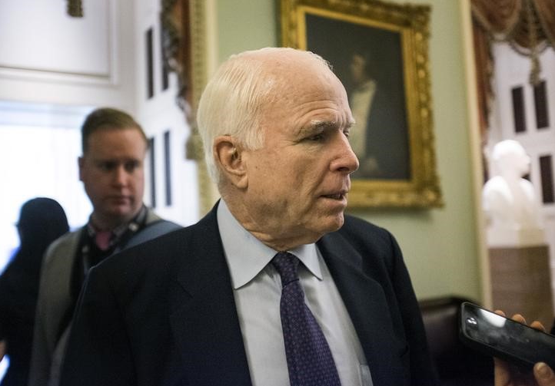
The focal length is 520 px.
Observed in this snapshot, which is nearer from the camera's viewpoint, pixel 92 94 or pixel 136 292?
pixel 136 292

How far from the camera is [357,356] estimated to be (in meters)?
1.13

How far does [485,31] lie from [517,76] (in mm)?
1857

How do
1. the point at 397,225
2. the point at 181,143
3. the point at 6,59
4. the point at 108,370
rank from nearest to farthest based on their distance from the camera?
the point at 108,370 → the point at 6,59 → the point at 181,143 → the point at 397,225

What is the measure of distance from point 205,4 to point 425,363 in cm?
149

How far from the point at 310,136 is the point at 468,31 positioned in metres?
2.26

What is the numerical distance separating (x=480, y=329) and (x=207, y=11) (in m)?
1.54

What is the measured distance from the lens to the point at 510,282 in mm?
3326

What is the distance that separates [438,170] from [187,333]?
6.79 ft

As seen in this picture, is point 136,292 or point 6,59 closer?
point 136,292

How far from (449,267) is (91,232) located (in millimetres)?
1984

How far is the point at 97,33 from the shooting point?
154 cm

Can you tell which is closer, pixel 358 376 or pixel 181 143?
pixel 358 376

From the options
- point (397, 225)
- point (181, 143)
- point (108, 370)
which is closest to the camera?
point (108, 370)

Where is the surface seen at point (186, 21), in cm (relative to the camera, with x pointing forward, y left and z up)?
(193, 34, 63)

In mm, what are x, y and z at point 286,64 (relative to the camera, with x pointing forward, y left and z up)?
(1075, -18, 265)

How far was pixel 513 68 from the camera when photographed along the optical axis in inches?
185

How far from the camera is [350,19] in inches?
97.7

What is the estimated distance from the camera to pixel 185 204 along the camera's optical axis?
180 centimetres

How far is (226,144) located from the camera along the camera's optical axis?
44.6 inches

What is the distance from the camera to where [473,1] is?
302cm

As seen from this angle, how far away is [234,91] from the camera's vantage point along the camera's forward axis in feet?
3.59

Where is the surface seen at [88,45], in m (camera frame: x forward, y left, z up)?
(1.52, 0.55, 0.43)
